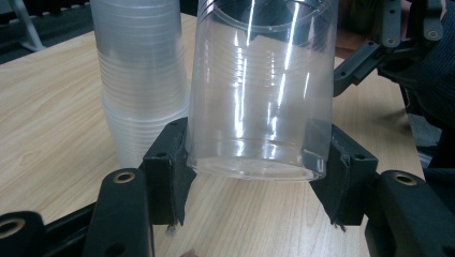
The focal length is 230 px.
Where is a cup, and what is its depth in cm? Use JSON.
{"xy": [260, 130], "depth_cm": 7.5}
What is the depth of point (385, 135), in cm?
33.4
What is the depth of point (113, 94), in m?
0.16
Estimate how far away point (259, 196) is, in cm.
23.6
